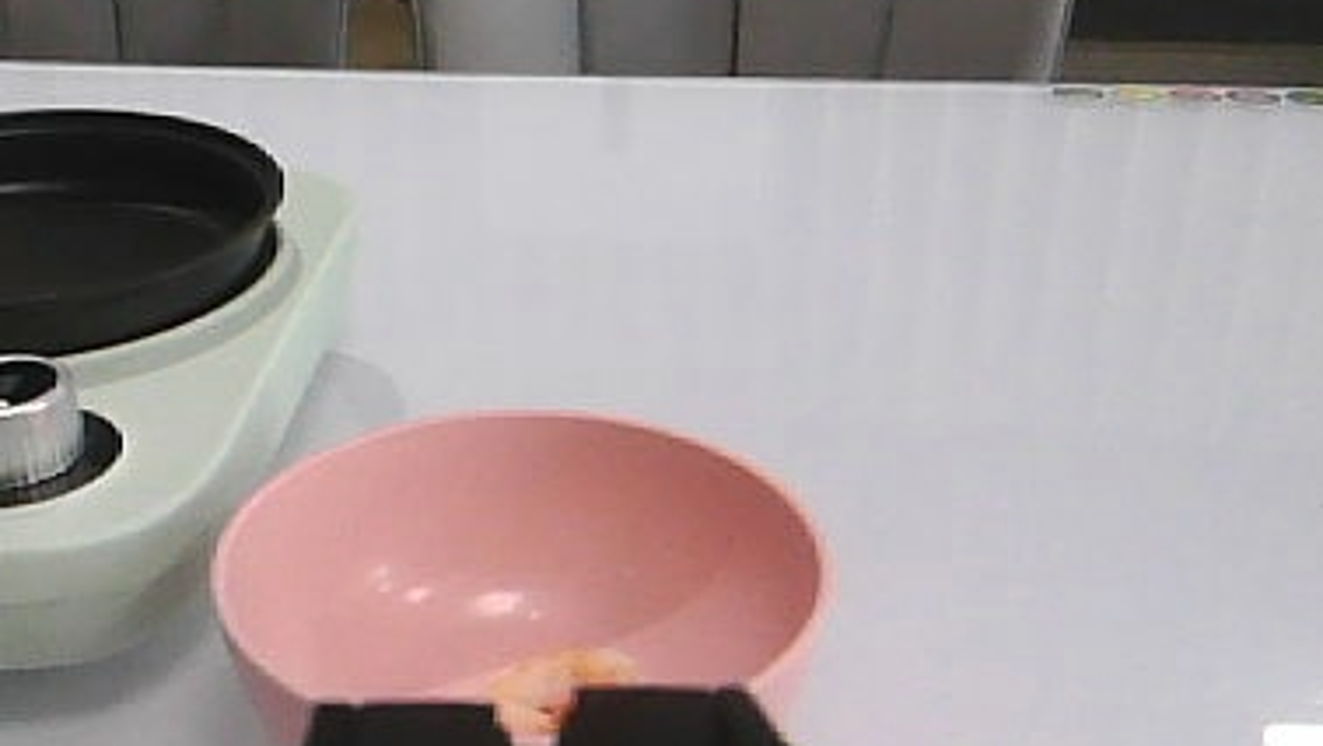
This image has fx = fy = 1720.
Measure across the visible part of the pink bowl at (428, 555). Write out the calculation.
Actual size ~ 13.1 cm
Edges: (214, 590), (825, 550)
Apparent size = sqrt((825 - 214)**2 + (590 - 550)**2) = 612 px
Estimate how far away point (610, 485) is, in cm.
42.5
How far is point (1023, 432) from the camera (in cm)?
54.5
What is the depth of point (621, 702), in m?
0.11
